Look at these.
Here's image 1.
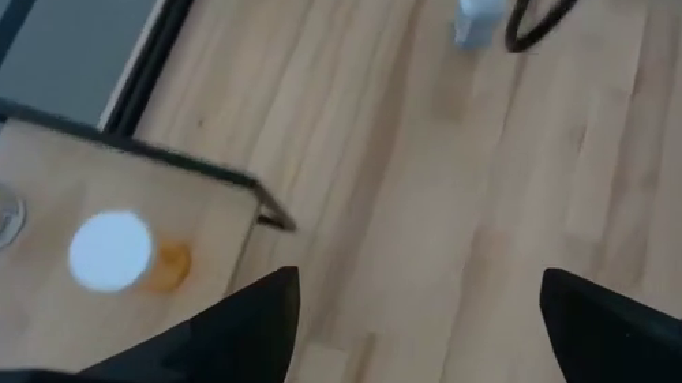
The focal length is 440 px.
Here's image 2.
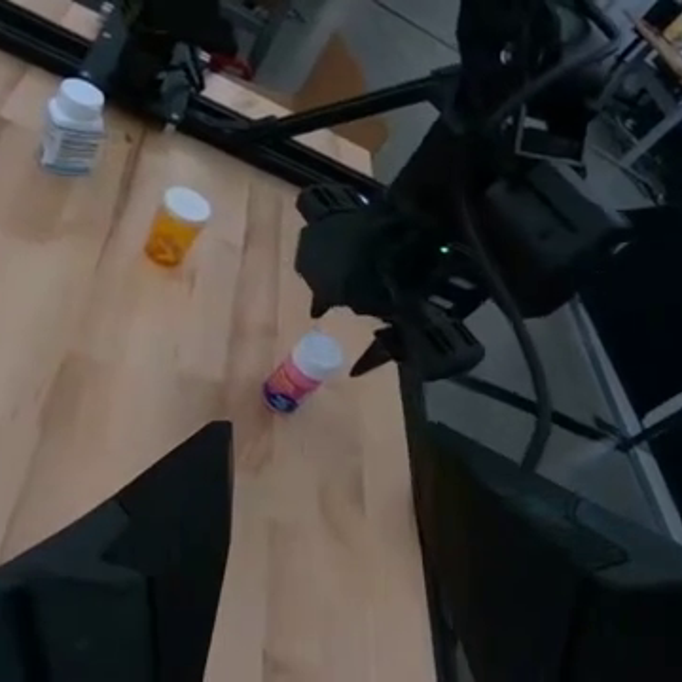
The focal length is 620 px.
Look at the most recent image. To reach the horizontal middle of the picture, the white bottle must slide right.
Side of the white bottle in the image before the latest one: right.
